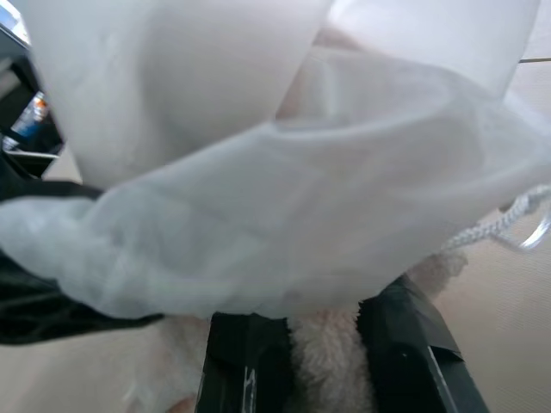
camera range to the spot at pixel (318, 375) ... 5.7 cm
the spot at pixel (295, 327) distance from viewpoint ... 6.0 cm
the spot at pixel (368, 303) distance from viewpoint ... 6.2 cm
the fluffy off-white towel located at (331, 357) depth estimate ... 5.7 cm
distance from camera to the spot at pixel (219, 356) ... 5.4 cm
